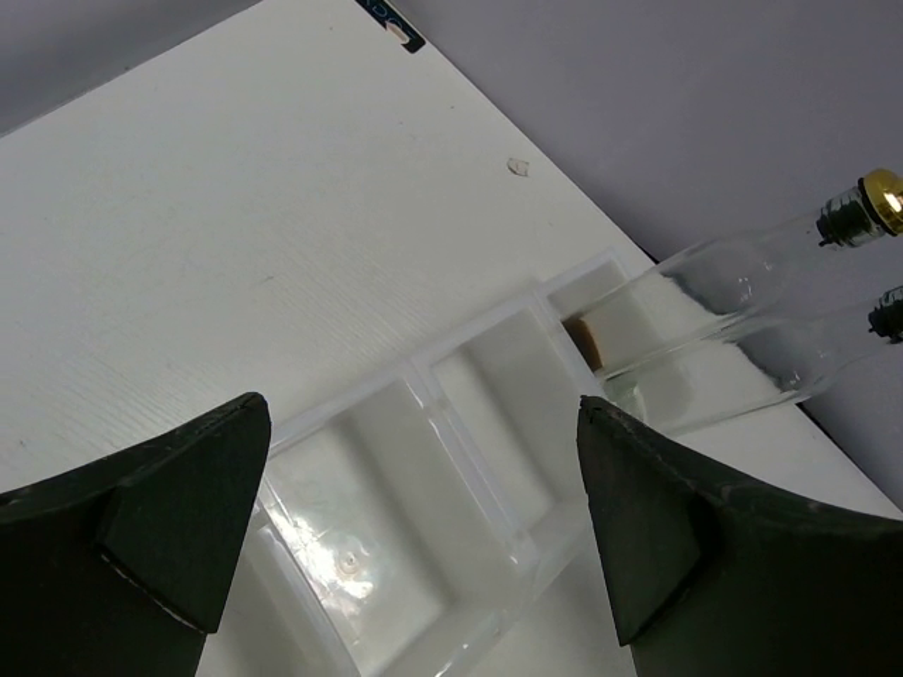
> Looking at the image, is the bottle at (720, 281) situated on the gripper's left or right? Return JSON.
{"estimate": "right"}
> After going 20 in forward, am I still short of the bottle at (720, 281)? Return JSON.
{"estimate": false}
